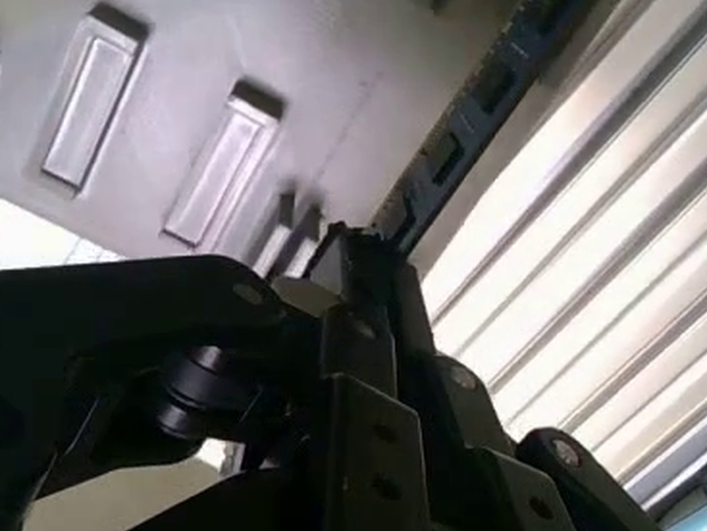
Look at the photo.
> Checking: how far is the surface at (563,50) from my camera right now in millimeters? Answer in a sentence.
The z-distance from the camera to the surface at (563,50) is 141 millimetres.
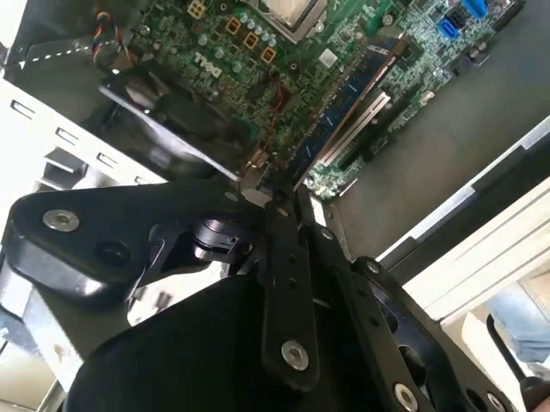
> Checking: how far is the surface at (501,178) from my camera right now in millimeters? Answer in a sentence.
The z-distance from the camera to the surface at (501,178) is 189 millimetres.
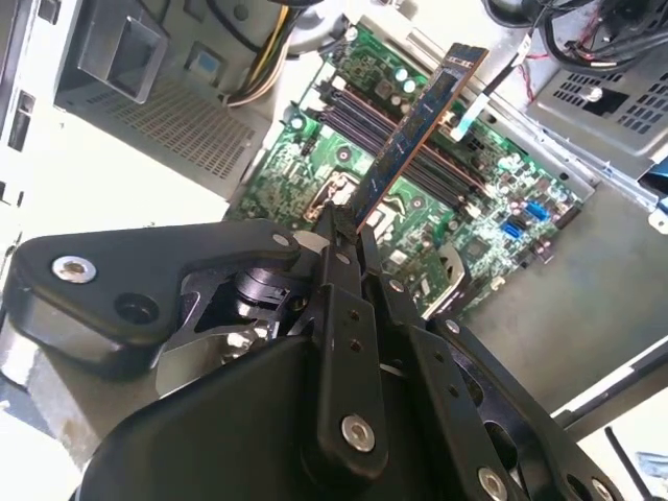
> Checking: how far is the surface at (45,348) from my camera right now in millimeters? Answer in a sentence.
The z-distance from the camera to the surface at (45,348) is 64 millimetres.
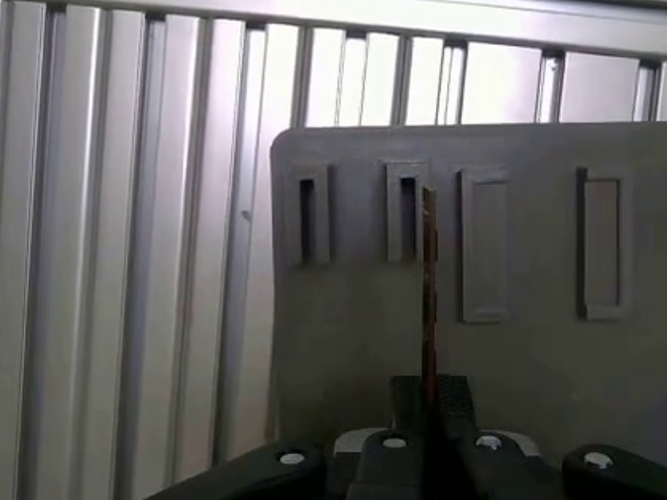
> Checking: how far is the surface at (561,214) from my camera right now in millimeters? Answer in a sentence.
The z-distance from the camera to the surface at (561,214) is 239 millimetres.
